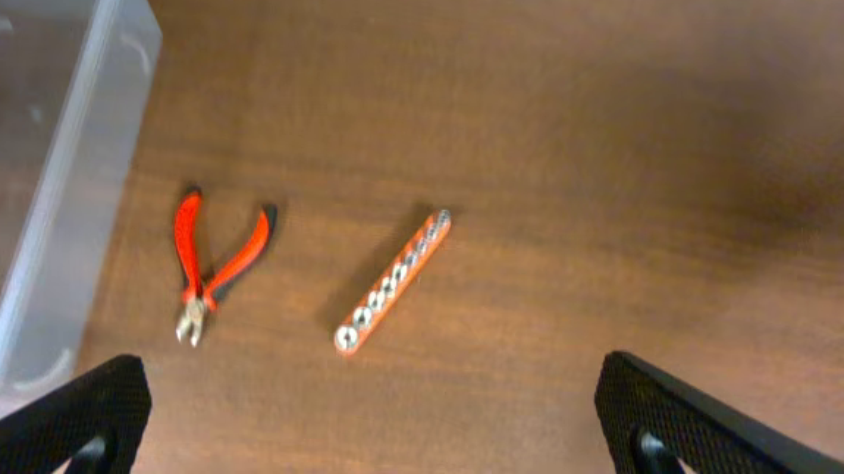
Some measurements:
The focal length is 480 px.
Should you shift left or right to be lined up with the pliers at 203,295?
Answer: left
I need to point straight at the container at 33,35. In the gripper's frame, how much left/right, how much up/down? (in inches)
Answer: left by 11.0 in, up by 1.2 in
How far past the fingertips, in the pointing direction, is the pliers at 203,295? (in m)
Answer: 0.197 m
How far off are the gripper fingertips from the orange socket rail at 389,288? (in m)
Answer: 0.235 m
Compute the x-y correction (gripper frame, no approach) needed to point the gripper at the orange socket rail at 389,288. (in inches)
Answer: right by 0.4 in, down by 4.7 in
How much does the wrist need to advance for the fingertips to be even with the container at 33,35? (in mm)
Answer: 336 mm
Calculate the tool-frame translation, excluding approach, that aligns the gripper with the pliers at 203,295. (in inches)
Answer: left by 4.7 in, down by 4.9 in
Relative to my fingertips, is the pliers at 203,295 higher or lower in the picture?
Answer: higher
